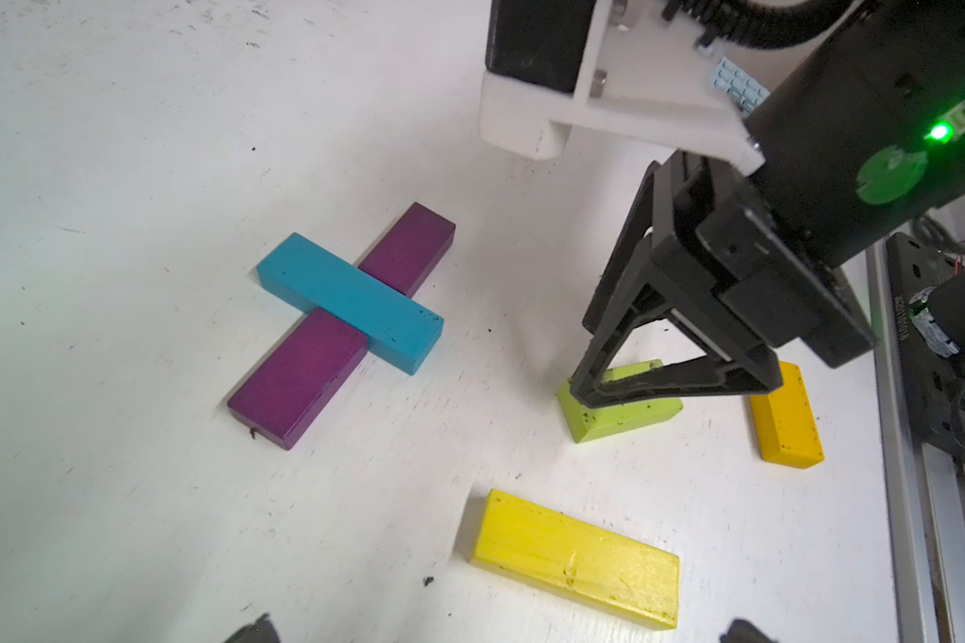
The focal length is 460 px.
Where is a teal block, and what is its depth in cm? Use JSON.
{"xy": [303, 273], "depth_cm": 22.5}
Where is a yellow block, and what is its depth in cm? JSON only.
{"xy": [547, 550], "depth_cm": 19.2}
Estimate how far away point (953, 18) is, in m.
0.10
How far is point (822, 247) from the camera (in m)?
0.14
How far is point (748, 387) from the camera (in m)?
0.17
